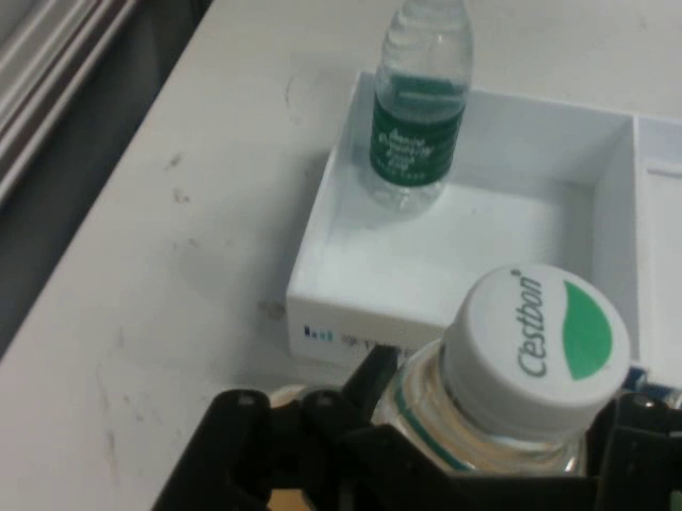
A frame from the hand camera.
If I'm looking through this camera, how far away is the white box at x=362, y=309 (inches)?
13.8

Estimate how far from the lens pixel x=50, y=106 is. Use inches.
24.7

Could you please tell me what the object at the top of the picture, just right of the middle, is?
A clear bottle with a green label

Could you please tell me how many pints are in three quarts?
There are six pints in three quarts.

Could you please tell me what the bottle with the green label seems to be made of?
It seems to be made of clear plastic.

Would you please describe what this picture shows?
A black gripper holds a bottle with a white cap above a pale, scuffed surface, near an open white box with another bottle standing in it.

